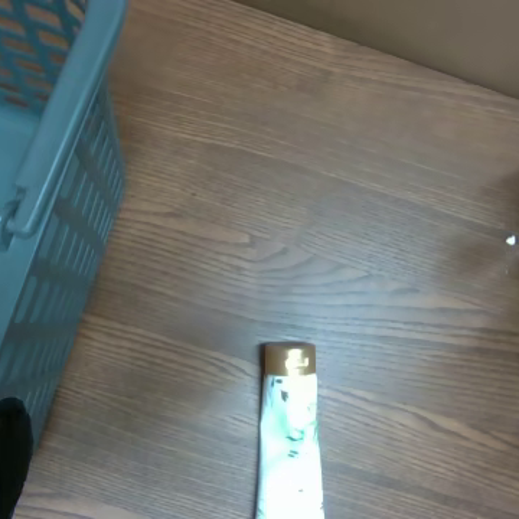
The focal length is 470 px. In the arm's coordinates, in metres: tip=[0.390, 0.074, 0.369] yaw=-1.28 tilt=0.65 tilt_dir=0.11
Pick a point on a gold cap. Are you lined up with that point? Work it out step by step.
Gold cap: at (287, 358)
Where the gripper would land, going straight down: (217, 362)
Error right in the picture ≈ 0.062 m
Error up in the picture ≈ 0.005 m
Picture right, in the arm's axes = (cos(yaw), sin(yaw)) = (cos(-1.28), sin(-1.28)) = (0.287, -0.958)
Picture up, in the arm's axes = (-sin(yaw), cos(yaw)) = (0.958, 0.287)
Move = error right * picture right + error up * picture up = 0.062 * (0.287, -0.958) + 0.005 * (0.958, 0.287) = (0.023, -0.058) m
Goal = tip + move = (0.390, 0.074) + (0.023, -0.058) = (0.413, 0.016) m
Length of the move = sqrt(0.023^2 + (-0.058)^2) = 0.062 m
Lined up (within 0.02 m)? 0.062 >= 0.02, so no
